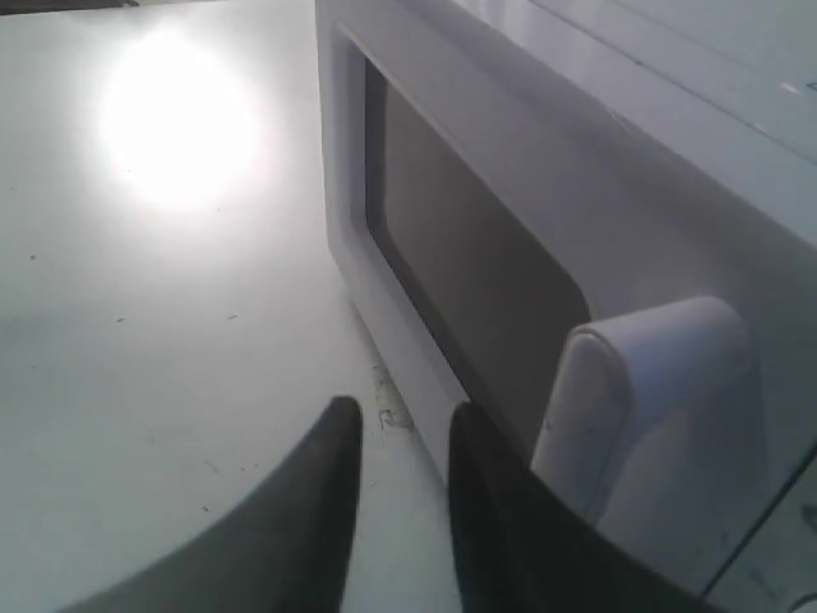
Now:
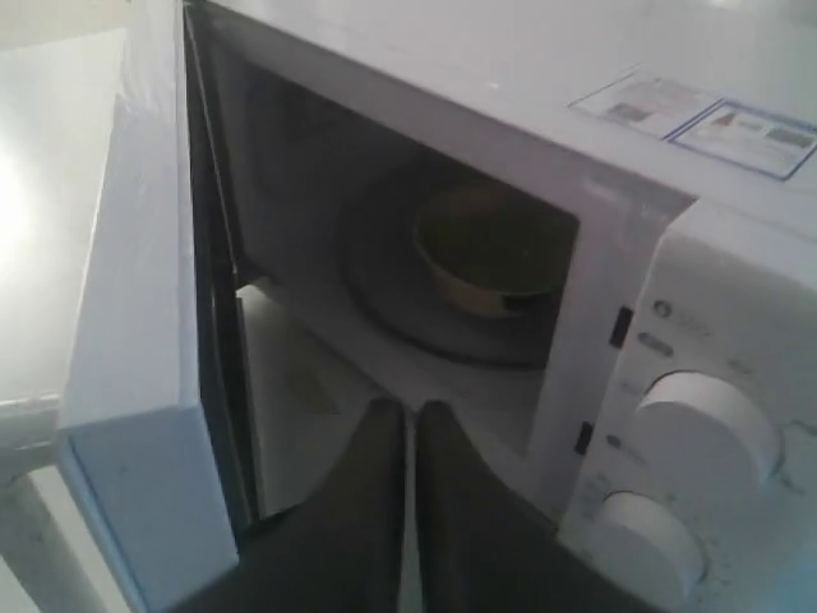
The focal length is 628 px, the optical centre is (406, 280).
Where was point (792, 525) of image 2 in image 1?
out of view
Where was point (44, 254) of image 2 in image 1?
[211, 190]
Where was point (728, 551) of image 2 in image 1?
out of view
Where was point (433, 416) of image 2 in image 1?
on the gripper
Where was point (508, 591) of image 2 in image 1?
on the gripper
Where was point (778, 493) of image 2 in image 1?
out of view
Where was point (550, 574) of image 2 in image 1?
on the gripper
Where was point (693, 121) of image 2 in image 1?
out of view
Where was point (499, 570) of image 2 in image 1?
on the gripper
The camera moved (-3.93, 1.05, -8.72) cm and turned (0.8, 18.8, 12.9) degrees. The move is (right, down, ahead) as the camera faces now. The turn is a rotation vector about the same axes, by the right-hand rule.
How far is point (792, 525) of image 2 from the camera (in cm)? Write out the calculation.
In image 1: out of view, so can't triangulate
Estimated depth ≈ 22.4 cm
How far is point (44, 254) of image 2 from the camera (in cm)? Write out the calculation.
In image 1: (211, 190)
Lens distortion: small
Corrected for the turn = (211, 190) rotated by (-0.8, -18.8, -12.9) degrees = (-67, 263)
Parallax in x = -67 - 44 = -111 px
Pixels from centre = -67 - 406 = -473 px
Depth = (focal length · move right - pixels from centre · move ahead) / parallax = (628 · (-3.93) - (-473) · (-8.72)) / (-111) = (-2468.04 - 4124.56) / (-111) = -6592.6 / (-111) = 59.4 cm
